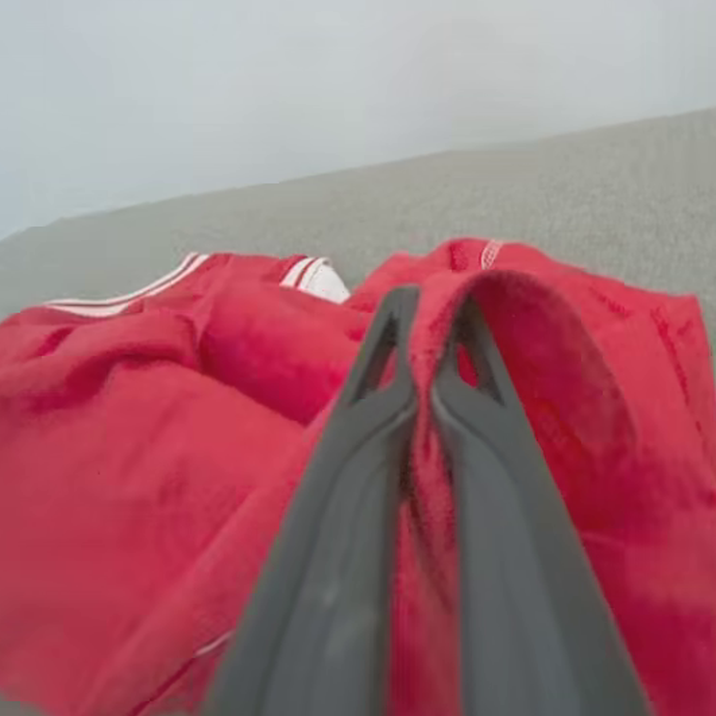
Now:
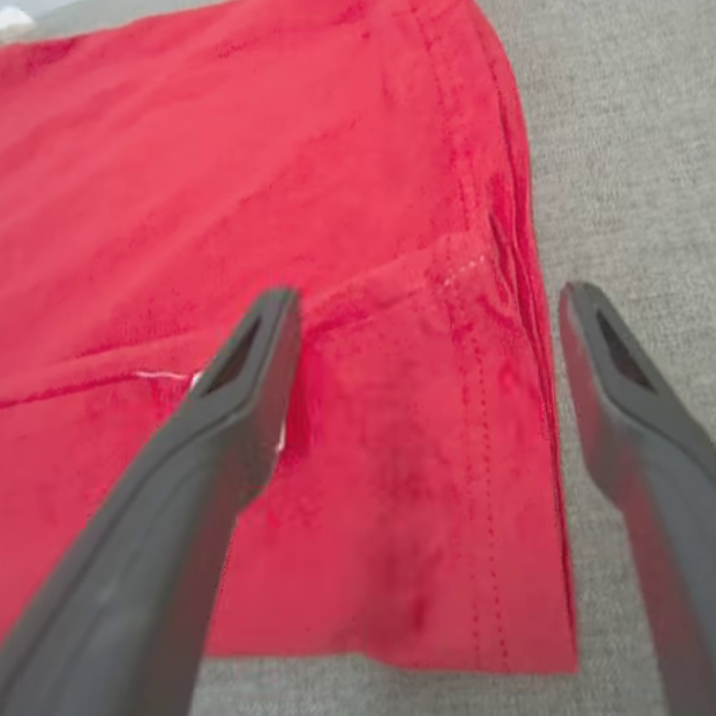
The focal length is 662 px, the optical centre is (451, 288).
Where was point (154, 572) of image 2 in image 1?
on the gripper
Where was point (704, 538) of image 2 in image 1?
on the gripper
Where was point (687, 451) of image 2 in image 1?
on the gripper
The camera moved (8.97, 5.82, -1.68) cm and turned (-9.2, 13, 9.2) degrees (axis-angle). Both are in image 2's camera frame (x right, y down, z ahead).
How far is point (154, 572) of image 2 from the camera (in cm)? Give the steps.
Same point in image 1: it moves with the camera, so can't triangulate
Depth ≈ 6.6 cm
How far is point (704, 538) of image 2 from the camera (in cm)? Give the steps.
Same point in image 1: it moves with the camera, so can't triangulate
Depth ≈ 6.8 cm
